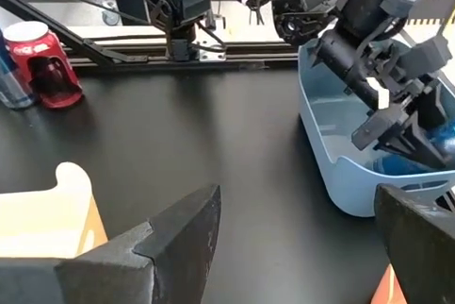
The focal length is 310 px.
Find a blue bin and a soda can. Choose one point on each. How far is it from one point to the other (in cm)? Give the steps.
Blue bin: at (333, 110), depth ≈ 54.5 cm
Soda can: at (36, 50), depth ≈ 42.7 cm
Difference in the image plane ≈ 44.9 cm
Depth difference = 54.5 - 42.7 = 11.8 cm
Total distance = √(difference in the image plane² + depth difference²) = √(44.9² + 11.8²) = 46.4 cm
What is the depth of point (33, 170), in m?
0.423
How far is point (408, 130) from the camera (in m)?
0.331
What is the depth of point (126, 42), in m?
0.627
